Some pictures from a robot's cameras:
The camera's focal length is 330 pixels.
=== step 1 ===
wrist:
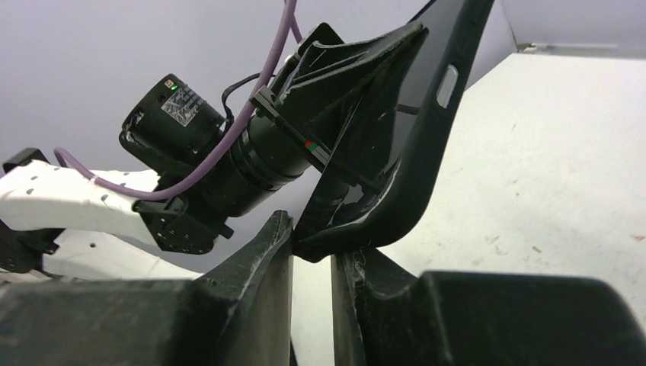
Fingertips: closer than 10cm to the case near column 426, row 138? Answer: Yep
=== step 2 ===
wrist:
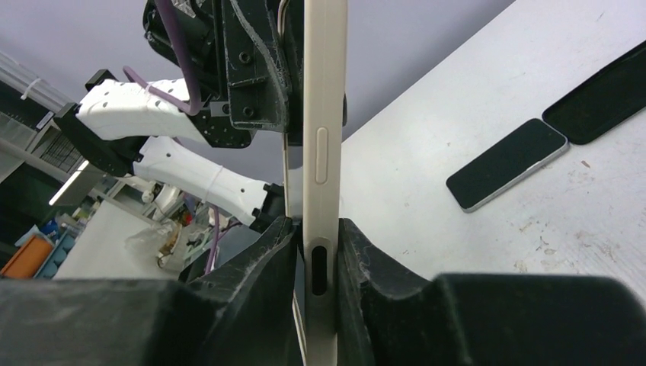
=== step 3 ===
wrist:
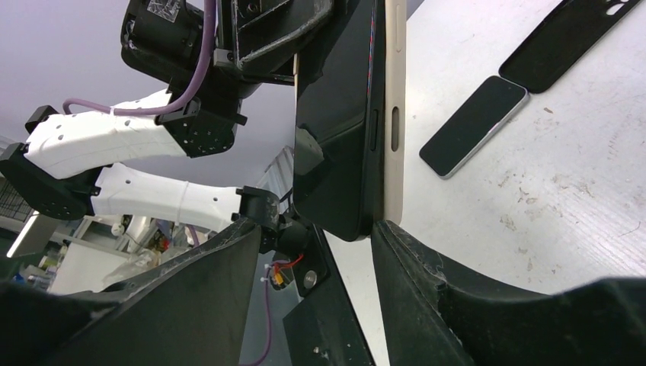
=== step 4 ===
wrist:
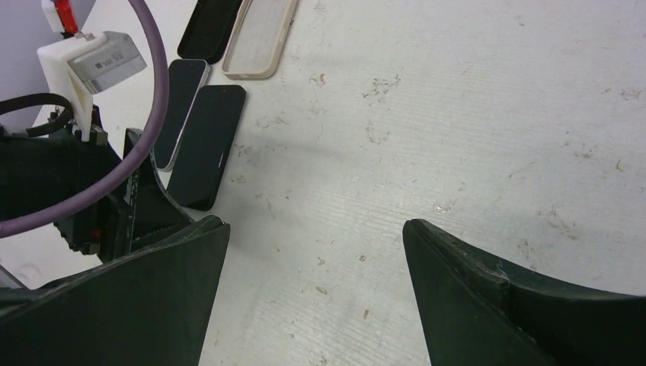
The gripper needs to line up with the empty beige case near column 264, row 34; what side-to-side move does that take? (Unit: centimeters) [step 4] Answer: 6.5cm left
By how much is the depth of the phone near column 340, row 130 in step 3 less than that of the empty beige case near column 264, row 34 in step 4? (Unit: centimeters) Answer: 24.6cm
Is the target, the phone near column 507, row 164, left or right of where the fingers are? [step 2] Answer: Right
